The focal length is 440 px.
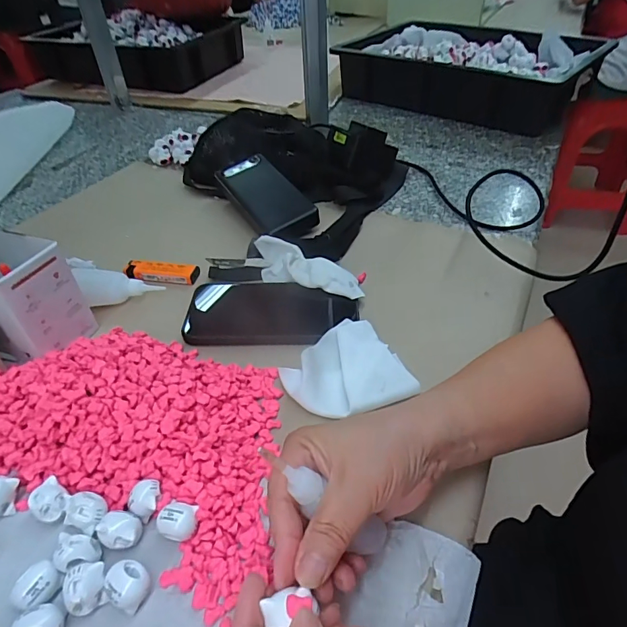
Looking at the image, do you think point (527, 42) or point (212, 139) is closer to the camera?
point (212, 139)

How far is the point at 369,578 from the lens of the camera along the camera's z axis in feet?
0.841

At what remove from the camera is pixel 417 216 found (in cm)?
56.0

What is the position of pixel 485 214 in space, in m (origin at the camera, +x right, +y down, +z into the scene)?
(0.217, -0.126, 0.555)

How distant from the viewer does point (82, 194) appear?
2.135ft

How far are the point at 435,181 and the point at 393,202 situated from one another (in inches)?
3.55

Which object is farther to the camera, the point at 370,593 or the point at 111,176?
the point at 111,176

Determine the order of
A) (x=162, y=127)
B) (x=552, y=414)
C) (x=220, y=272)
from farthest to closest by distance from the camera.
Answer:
(x=162, y=127) > (x=220, y=272) > (x=552, y=414)

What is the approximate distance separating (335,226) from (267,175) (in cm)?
12.4

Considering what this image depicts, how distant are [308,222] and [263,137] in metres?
0.176

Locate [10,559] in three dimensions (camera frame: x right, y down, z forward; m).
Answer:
(-0.191, 0.155, 0.277)

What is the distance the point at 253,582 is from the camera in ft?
0.692

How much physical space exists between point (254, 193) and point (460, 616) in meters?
0.486

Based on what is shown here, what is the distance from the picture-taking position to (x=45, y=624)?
0.236 meters

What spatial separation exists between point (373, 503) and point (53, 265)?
1.044 feet

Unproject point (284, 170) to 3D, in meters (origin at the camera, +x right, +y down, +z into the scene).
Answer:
(-0.039, -0.189, 0.583)

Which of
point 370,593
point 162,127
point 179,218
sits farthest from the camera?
point 162,127

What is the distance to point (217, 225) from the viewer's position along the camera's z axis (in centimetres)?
60.5

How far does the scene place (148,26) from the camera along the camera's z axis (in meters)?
1.071

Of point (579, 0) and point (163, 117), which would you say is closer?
point (163, 117)

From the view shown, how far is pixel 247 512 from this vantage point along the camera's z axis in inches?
11.09

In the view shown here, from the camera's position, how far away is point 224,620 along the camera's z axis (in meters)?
0.245

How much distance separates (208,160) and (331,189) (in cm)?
19.6
